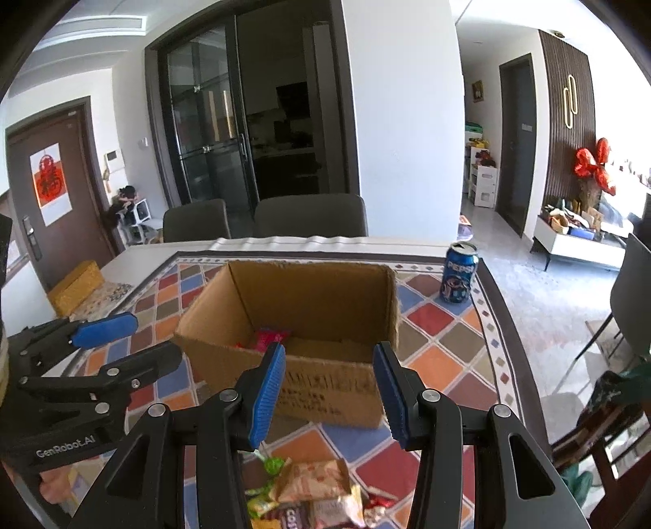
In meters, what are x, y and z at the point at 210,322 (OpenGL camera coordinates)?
(-0.155, -0.055, -0.301)

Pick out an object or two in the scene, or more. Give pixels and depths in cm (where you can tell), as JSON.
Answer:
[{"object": "open cardboard box", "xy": [326, 391], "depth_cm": 21.7}, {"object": "red snack packet", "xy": [271, 339]}, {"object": "yellow box", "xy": [77, 287]}, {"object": "blue Pepsi can", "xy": [460, 277], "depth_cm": 40.1}]

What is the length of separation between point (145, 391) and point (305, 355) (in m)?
0.300

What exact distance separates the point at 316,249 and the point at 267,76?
341.9 cm

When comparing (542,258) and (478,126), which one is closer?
(542,258)

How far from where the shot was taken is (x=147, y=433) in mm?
51

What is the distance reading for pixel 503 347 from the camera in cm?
33.6

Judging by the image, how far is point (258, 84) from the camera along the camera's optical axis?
2.637 metres

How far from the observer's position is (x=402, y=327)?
16.18 inches

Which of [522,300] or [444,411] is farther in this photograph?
[522,300]

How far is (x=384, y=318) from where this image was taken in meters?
0.336

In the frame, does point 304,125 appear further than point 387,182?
Yes

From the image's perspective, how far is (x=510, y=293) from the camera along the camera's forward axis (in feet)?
4.819

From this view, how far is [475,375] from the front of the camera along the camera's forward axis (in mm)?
307

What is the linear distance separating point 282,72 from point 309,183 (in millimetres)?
1721

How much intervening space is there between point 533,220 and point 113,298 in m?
3.065

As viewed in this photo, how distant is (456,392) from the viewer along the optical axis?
0.291 meters

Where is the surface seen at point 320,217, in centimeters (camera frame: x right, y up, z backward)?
(-2.5, 19.0, -75.0)
